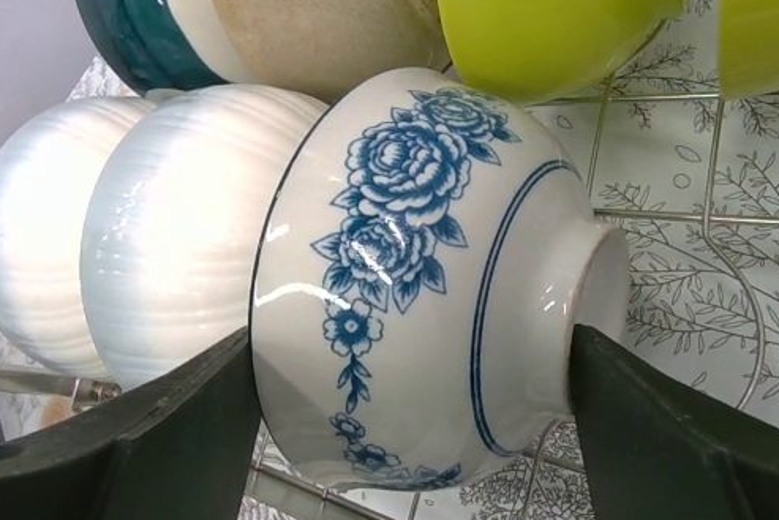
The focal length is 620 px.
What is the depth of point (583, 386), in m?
0.133
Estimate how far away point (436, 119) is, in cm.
13.2
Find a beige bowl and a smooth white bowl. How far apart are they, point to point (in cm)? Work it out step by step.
Beige bowl: pixel (323, 0), depth ≈ 19.8 cm
Smooth white bowl: pixel (35, 190), depth ≈ 20.6 cm
Gap in the image plane ≈ 11.5 cm
Depth gap = 20.6 − 19.8 = 0.8 cm
Straight-line distance = √(gap in the image plane² + depth gap²) = √(11.5² + 0.8²) = 11.5 cm
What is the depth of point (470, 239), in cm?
12.1
